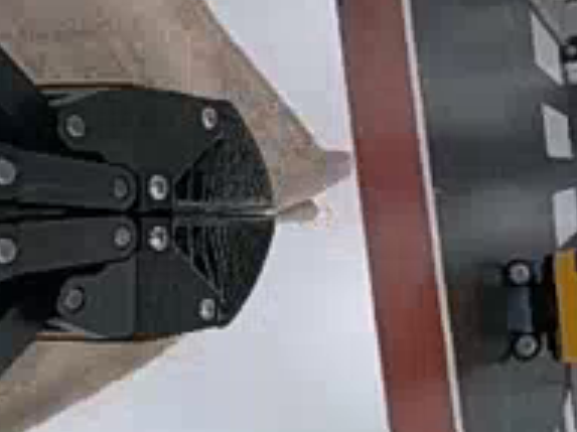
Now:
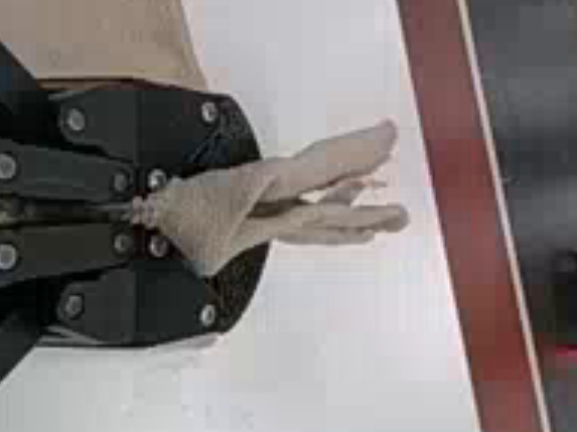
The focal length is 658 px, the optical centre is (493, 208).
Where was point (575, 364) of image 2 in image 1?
[493, 373]
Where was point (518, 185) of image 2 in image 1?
[448, 193]
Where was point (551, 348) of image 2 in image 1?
[470, 358]
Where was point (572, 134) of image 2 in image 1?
[507, 144]
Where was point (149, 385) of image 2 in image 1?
out of view
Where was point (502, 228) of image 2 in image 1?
[431, 237]
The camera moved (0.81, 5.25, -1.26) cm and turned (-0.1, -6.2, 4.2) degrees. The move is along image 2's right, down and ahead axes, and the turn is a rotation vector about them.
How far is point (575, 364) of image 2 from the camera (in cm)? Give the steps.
Same point in image 1: (493, 373)
Lens distortion: small
With the camera's turn undone = (493, 373) rotated by (0.1, 6.2, -4.2) degrees = (577, 370)
Parallax in y = 370 - 364 = 6 px, too small to triangulate
Depth ≈ 412.2 cm
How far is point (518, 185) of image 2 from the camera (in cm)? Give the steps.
Same point in image 1: (448, 193)
Lens distortion: small
With the camera's turn undone = (448, 193) rotated by (0.1, 6.2, -4.2) degrees = (518, 193)
Parallax in y = 193 - 185 = 8 px, too small to triangulate
Depth ≈ 373.0 cm
